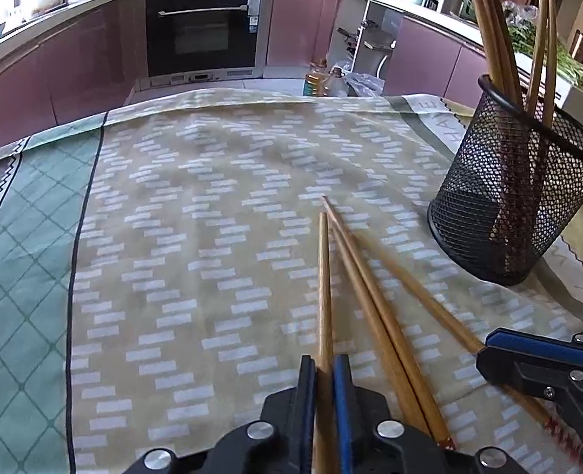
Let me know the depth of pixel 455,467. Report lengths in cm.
6.0 cm

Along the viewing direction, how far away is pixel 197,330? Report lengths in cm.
13.4 cm

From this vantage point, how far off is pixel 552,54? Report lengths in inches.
5.4 in

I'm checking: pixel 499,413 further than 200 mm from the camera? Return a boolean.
false

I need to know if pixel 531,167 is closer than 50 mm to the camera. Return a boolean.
false

